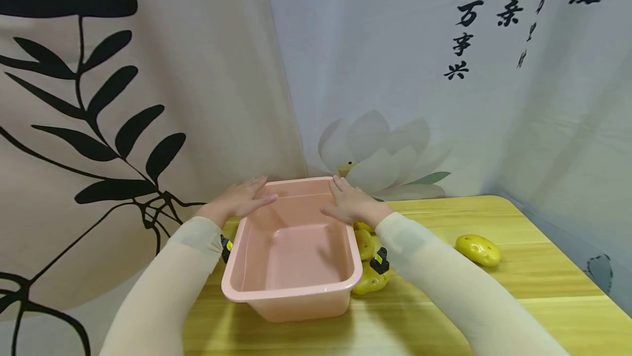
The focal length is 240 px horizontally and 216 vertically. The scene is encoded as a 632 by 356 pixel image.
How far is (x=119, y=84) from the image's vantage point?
0.498 m

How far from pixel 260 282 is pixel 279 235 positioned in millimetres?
146

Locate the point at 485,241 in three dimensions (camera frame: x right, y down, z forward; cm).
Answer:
(37.3, 15.7, 53.5)

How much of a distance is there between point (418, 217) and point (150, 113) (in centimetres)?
75.0

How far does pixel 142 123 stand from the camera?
550 millimetres

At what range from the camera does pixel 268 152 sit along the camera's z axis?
632 millimetres

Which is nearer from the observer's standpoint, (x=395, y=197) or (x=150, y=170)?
(x=150, y=170)

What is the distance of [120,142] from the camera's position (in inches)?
21.07

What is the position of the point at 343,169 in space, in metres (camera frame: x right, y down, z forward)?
(0.064, -0.027, 0.674)

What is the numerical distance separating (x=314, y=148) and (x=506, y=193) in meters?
0.631

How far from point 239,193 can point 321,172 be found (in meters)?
0.251

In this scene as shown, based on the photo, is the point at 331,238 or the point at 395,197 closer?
the point at 331,238

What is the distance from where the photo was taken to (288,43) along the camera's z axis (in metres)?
0.462

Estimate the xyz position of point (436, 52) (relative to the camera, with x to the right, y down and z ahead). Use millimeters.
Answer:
(239, -287, 487)

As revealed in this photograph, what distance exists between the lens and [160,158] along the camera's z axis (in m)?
0.604

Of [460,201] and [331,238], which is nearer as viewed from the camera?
[331,238]

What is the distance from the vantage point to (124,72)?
0.494m

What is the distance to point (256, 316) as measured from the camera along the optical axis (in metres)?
0.487

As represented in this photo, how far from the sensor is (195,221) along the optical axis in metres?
0.408

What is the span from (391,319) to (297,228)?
325 mm

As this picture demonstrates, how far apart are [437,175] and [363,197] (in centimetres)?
35.7
